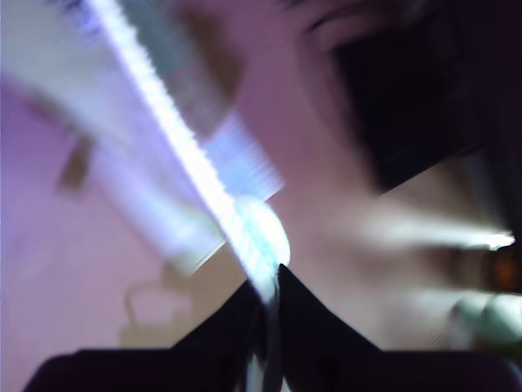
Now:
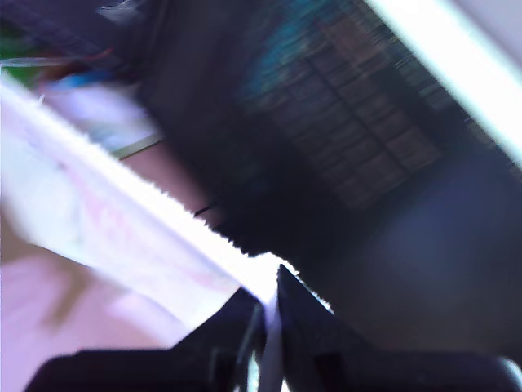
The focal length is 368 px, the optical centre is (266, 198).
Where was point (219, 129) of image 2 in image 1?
out of view
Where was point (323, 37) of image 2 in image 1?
out of view
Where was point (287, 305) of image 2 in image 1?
on the gripper
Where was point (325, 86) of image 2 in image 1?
out of view
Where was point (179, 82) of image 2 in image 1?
out of view
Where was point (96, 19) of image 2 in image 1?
out of view
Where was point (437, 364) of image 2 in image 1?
on the gripper
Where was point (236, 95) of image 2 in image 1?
out of view
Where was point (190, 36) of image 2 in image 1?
out of view
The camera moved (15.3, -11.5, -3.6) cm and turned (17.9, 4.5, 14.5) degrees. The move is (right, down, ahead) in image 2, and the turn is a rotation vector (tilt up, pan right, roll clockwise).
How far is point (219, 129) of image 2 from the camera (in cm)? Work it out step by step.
In image 1: out of view, so can't triangulate
Depth ~ 38.1 cm
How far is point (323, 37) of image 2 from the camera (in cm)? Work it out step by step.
In image 1: out of view, so can't triangulate
Depth ~ 29.8 cm
